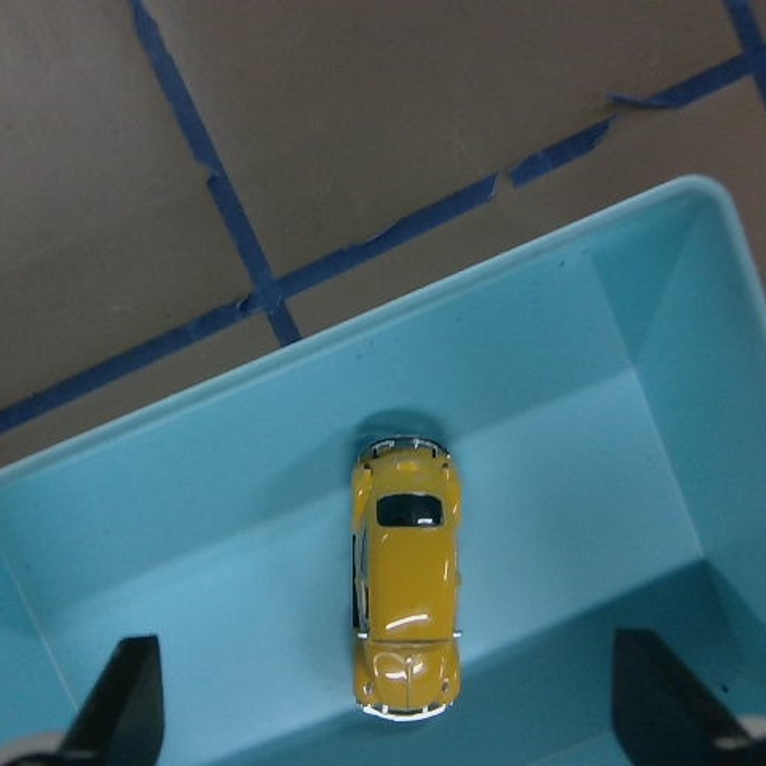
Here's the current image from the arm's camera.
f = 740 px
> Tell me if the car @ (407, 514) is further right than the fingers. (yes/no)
Yes.
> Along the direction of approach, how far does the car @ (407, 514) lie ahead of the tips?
146mm along the approach axis.
